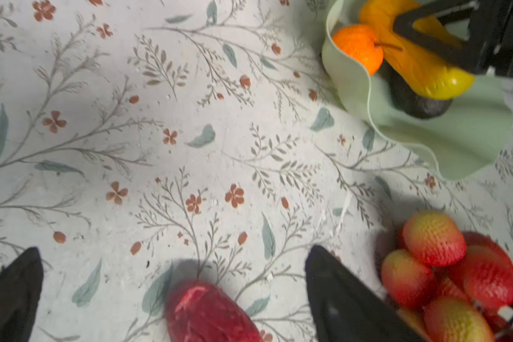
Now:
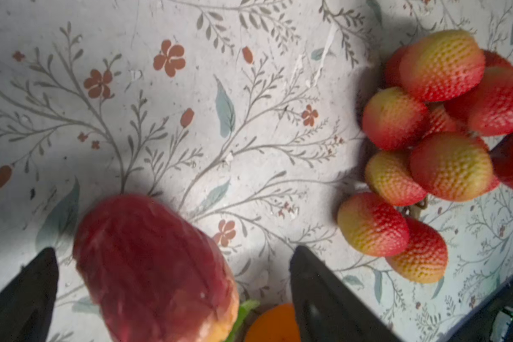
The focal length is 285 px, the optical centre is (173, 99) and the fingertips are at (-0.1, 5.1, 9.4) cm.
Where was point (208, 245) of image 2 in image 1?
[256, 330]
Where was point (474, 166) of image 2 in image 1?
[470, 325]
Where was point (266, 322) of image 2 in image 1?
out of view
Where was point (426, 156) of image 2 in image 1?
[433, 314]
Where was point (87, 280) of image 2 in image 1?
[173, 330]
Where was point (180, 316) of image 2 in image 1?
out of view
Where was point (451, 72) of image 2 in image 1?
[437, 242]
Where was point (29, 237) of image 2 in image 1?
[140, 294]
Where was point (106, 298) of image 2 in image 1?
out of view
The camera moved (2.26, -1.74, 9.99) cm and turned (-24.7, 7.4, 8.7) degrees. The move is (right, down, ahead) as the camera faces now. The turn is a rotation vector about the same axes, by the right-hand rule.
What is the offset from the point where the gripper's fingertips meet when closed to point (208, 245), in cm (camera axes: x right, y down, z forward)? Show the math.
Same point in image 1: (256, 330)
Lens distortion: small, but non-square pixels can throw off triangulation
Depth ≈ 11.2 cm
Right of the camera ≈ 1.4 cm
Down from the camera ≈ 5.4 cm
Offset = (right, down, depth) - fingertips = (1.4, 5.4, 11.2) - (-0.1, 5.1, 9.4) = (1.5, 0.3, 1.8) cm
Is that point where the fingertips would close? maybe
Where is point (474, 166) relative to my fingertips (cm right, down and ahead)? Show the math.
Same point in image 1: (470, 325)
Lens distortion: small
With the camera's turn undone = (470, 325) rotated by (24.7, -7.4, -8.7) degrees = (378, 126)
Parallax in x = 378 - 474 = -96 px
Pixels from centre = 378 - 173 = 205 px
Depth = (focal length · move right - pixels from centre · move ahead) / parallax = (285 · 2.26 - 205 · 9.99) / (-96) = (644.1 - 2047.95) / (-96) = -1403.85 / (-96) = 14.6 cm
Right of the camera ≈ 15.5 cm
Down from the camera ≈ 3.2 cm
Offset = (right, down, depth) - fingertips = (15.5, 3.2, 14.6) - (-0.1, 5.1, 9.4) = (15.6, -1.9, 5.2) cm
Is that point where the fingertips would close? no
